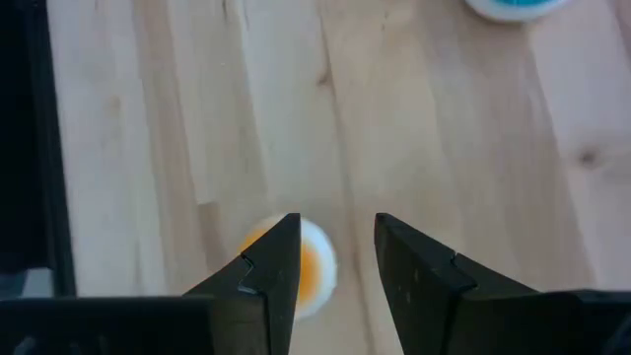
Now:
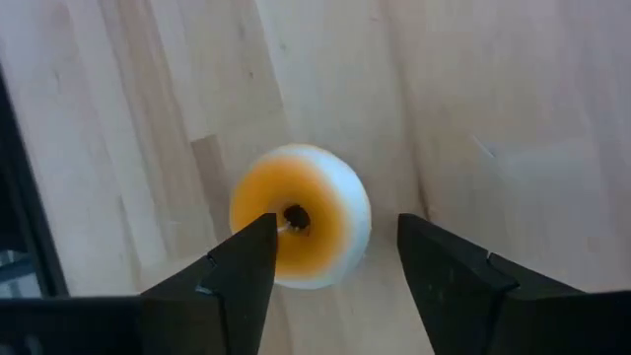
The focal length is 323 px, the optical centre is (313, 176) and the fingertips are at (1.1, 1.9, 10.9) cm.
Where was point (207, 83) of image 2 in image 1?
[215, 166]
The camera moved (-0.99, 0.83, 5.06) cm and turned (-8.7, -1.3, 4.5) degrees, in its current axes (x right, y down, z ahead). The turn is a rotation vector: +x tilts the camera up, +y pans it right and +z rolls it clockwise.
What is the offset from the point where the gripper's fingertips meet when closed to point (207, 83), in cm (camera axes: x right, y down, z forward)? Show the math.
Match in image 1: (215, 166)
Lens distortion: small
With the camera's turn undone = (215, 166) rotated by (8.7, 1.3, -4.5) degrees = (219, 124)
Shift in y = 124 - 83 = 41 px
Pixels from centre = 124 - 176 = -52 px
Depth = (focal length · move down - pixels from centre · move ahead) / shift = (323 · 0.83 - (-52) · 5.06) / 41 = (268.09 - (-263.12)) / 41 = 531.21 / 41 = 13.0 cm
Right of the camera = (x - centre x) · depth / focal length = (207 - 313) · 13.0 / 323 = -4.3 cm
Down from the camera = (y - centre y) · depth / focal length = (83 - 176) · 13.0 / 323 = -3.7 cm
From the fingertips = (right, down, depth) - fingertips = (-4.3, -3.7, 13.0) - (1.1, 1.9, 10.9) = (-5.4, -5.6, 2.1) cm
Between the fingers? no
